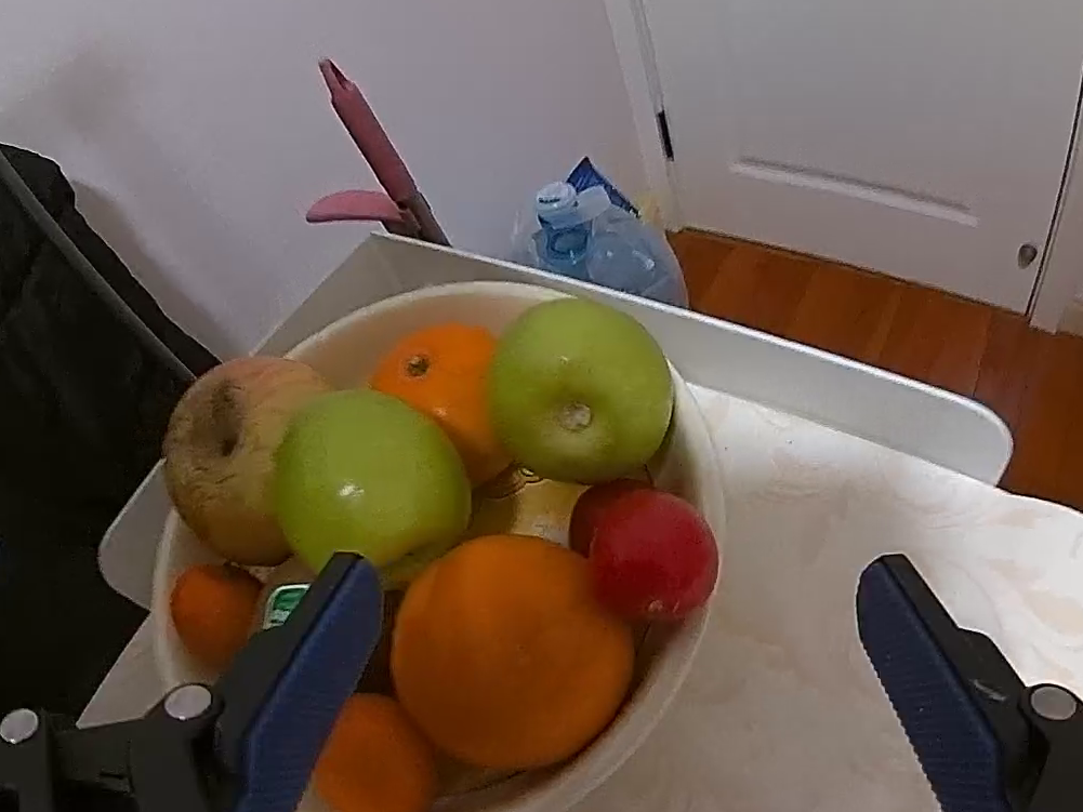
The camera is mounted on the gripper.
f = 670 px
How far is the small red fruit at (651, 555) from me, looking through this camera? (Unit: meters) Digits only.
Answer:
0.15
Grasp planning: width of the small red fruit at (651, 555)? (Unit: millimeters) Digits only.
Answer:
32
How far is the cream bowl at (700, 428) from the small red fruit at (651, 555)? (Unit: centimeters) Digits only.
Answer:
5
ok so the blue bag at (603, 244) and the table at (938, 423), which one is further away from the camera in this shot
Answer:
blue bag
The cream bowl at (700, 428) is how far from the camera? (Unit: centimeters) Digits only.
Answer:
19
